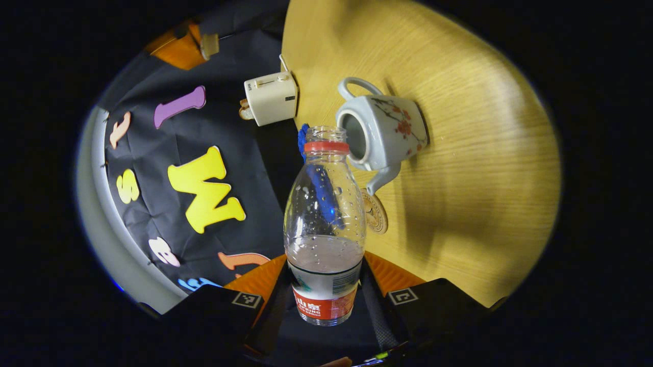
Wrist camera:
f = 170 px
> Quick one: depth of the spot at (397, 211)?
200 mm.
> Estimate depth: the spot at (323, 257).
93 mm.
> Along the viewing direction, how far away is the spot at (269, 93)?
347 mm.
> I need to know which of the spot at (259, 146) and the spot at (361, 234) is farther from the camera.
The spot at (259, 146).
